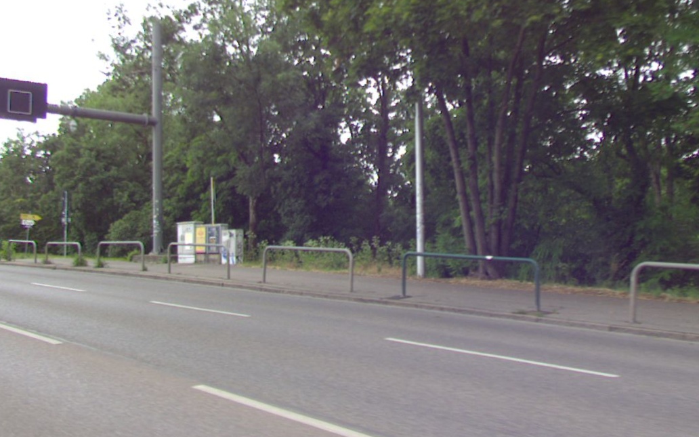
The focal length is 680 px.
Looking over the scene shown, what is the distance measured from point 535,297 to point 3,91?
18231mm

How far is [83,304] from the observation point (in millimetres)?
12998

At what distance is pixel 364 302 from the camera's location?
13309mm

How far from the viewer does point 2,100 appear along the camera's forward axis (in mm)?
22085

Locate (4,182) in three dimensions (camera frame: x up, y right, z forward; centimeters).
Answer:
(241, -2381, 4715)

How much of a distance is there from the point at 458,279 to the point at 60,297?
9427 mm

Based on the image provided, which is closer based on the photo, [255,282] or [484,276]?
[484,276]

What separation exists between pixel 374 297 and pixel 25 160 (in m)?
42.6

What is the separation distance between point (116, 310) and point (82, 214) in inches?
1403

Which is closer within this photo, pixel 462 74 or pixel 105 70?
pixel 462 74

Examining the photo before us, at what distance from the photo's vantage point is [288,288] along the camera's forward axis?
15.7 m

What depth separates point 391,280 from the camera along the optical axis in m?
17.2

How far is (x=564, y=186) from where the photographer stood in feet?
72.2

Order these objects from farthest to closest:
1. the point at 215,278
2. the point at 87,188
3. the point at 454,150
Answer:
the point at 87,188 → the point at 215,278 → the point at 454,150

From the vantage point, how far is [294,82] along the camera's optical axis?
81.4 feet

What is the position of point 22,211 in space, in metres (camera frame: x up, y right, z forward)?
(0.49, -23.51, 49.24)

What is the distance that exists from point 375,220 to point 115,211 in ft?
56.1

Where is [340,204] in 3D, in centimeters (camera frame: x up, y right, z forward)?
(83, -53, 4058)

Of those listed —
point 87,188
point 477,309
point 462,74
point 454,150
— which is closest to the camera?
point 477,309

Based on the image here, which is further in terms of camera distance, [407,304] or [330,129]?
[330,129]

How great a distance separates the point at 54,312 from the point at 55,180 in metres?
44.4

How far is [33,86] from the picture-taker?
2278 centimetres

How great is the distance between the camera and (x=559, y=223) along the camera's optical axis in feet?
93.7
